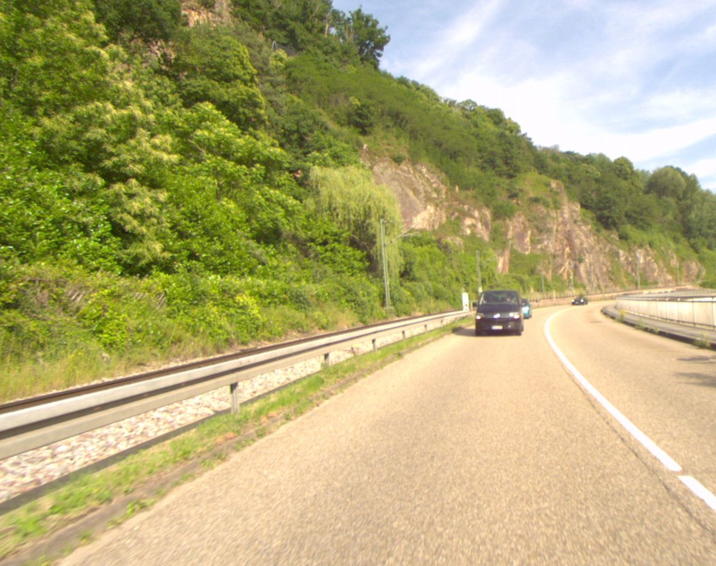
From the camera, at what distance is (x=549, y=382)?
1023 centimetres

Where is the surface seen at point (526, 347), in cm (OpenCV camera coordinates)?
(569, 215, 1749)

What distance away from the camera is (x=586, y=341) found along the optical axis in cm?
1896

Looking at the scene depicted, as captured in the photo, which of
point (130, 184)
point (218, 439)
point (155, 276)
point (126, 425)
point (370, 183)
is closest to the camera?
point (126, 425)

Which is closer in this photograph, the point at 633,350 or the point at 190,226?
the point at 633,350

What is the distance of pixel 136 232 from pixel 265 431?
54.1ft

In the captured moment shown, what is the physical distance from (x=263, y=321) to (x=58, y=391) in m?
10.5

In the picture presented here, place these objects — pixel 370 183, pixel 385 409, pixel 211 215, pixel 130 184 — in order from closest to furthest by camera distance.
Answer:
pixel 385 409
pixel 130 184
pixel 211 215
pixel 370 183

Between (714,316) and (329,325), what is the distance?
18.4 m

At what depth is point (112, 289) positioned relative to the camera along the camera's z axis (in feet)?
55.5

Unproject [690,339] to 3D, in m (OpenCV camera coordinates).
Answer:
(10.66, 1.79, 15.74)

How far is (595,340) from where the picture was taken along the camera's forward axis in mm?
18831

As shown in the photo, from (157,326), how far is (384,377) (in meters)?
7.96

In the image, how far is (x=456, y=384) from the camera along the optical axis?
34.8ft

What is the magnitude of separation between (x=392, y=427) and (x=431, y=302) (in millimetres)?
47704

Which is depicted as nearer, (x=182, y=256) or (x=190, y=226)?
(x=182, y=256)

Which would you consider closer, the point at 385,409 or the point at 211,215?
the point at 385,409

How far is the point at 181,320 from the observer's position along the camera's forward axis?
1865 cm

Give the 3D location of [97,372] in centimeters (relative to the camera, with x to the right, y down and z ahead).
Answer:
(-541, 201, 1376)

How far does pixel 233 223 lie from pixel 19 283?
18.5 metres

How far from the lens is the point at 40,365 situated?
563 inches

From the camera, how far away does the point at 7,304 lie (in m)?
13.5

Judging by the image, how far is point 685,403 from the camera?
744 centimetres
